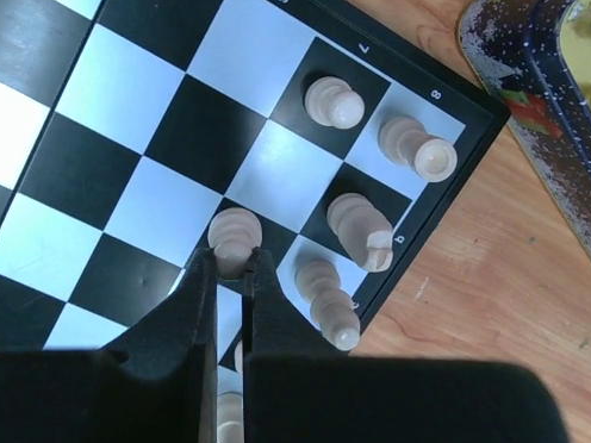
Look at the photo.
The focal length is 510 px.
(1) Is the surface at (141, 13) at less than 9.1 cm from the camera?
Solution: No.
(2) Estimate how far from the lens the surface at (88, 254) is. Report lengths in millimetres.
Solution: The surface at (88, 254) sits about 178 mm away.
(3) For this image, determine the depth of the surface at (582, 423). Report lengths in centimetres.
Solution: About 27.4 cm.
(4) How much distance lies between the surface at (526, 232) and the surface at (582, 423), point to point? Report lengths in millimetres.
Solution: Just about 117 mm.
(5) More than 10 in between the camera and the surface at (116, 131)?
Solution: No.
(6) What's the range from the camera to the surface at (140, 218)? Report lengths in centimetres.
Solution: Looks like 17.7 cm.
